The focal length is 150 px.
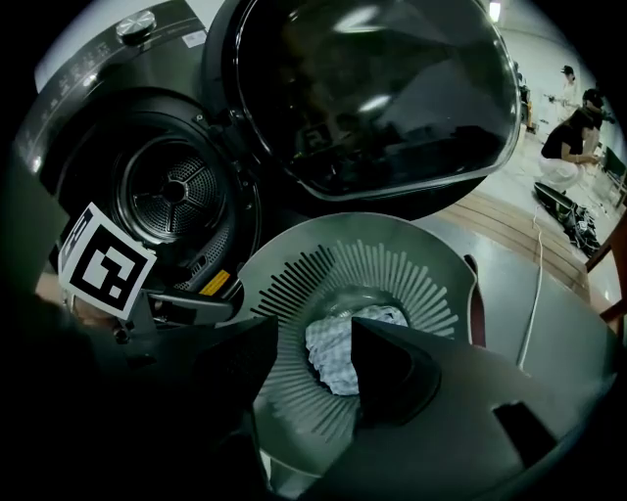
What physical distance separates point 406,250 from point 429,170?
0.380ft

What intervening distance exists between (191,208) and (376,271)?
764 mm

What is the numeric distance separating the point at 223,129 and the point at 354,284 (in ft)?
1.398

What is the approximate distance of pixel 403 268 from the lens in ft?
0.774

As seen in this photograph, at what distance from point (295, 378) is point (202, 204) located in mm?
738

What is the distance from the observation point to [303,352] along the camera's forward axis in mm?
345

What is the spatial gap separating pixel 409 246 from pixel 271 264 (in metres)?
0.245

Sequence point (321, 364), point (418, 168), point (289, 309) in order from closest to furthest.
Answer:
point (418, 168)
point (321, 364)
point (289, 309)

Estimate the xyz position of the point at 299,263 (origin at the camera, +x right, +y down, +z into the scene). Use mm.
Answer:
(-33, 36, 319)

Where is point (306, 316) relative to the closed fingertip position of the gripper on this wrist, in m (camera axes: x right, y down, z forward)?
(-0.017, 0.144, 0.291)

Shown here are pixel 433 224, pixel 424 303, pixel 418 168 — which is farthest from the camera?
pixel 433 224

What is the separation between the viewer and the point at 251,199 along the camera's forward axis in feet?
0.893

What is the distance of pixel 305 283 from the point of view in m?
0.359

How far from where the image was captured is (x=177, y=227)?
1.731 feet

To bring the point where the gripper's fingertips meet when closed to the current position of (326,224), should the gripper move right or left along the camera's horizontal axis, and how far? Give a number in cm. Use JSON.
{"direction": "right", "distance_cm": 2.8}

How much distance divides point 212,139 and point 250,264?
0.228 m

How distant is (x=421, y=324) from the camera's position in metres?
0.231

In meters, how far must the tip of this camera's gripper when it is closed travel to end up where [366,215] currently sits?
0.167

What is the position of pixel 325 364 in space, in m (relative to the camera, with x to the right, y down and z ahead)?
(0.025, 0.257, 0.274)

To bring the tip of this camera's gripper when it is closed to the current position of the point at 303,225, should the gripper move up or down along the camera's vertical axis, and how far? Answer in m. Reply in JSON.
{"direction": "up", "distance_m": 0.091}

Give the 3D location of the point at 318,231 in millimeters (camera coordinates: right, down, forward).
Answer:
(8, -29, 268)

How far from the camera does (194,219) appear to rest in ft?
1.855

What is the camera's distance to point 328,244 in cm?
29.0

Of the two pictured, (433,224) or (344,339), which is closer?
(344,339)

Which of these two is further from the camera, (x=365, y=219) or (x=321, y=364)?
(x=321, y=364)

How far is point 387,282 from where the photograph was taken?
1.031 feet

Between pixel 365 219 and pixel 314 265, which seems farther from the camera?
pixel 314 265
